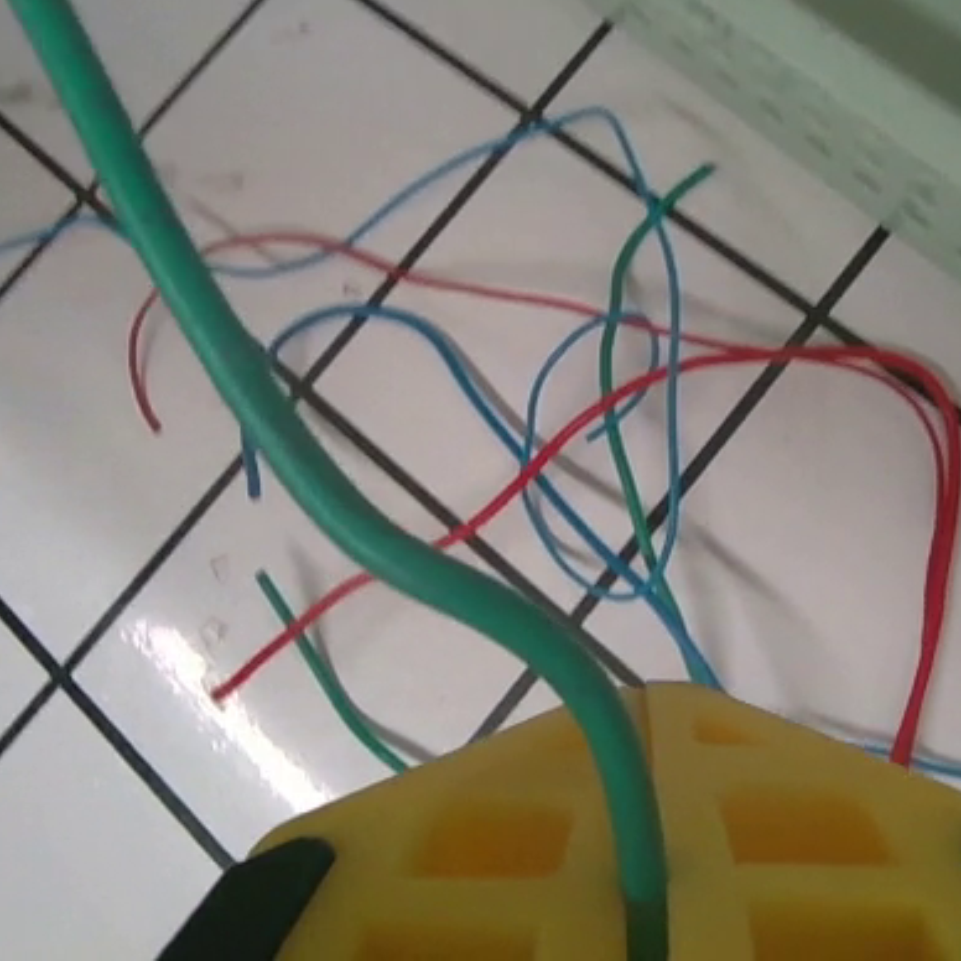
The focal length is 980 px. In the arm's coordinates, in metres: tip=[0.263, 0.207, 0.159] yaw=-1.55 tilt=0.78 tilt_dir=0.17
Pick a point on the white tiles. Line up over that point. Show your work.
White tiles: pixel (33, 764)
Going straight down, the gripper lands at: (738, 704)
Offset right in the image ≈ -0.186 m
Offset up in the image ≈ -0.013 m
Image right, in the arm's axes = (cos(yaw), sin(yaw)) = (cos(-1.55), sin(-1.55)) = (0.021, -1.000)
Image up, in the arm's axes = (-sin(yaw), cos(yaw)) = (1.000, 0.021)
Move = offset right * image right + offset up * image up = -0.186 * (0.021, -1.000) + (-0.013) * (1.000, 0.021) = (-0.017, 0.186) m
Target = tip + move = (0.263, 0.207) + (-0.017, 0.186) = (0.246, 0.393) m
Length of the move = sqrt((-0.017)^2 + 0.186^2) = 0.187 m
Lined up before moving (within 0.02 m)? 0.187 >= 0.02, so no
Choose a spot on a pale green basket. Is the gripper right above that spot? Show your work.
Pale green basket: pixel (702, 58)
Going straight down, the gripper lands at: (738, 704)
Offset right in the image ≈ 0.001 m
Offset up in the image ≈ 0.154 m
Image right, in the arm's axes = (cos(yaw), sin(yaw)) = (cos(-1.55), sin(-1.55)) = (0.021, -1.000)
Image up, in the arm's axes = (-sin(yaw), cos(yaw)) = (1.000, 0.021)
Move = offset right * image right + offset up * image up = 0.001 * (0.021, -1.000) + 0.154 * (1.000, 0.021) = (0.154, 0.002) m
Target = tip + move = (0.263, 0.207) + (0.154, 0.002) = (0.417, 0.209) m
Length of the move = sqrt(0.154^2 + 0.002^2) = 0.154 m
Lined up (within 0.02 m)? 0.154 >= 0.02, so no
